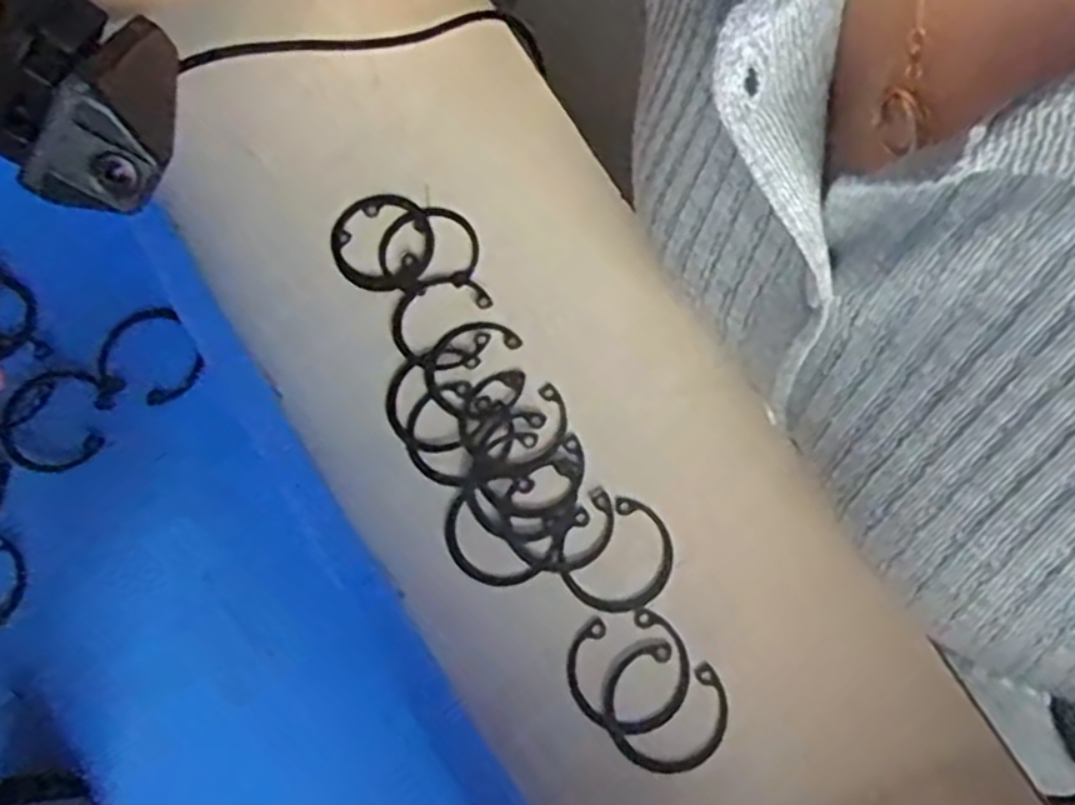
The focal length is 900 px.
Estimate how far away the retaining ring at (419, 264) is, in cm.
32.5
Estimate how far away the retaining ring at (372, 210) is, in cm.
32.5
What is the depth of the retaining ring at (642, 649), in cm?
27.0
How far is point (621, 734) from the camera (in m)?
0.26
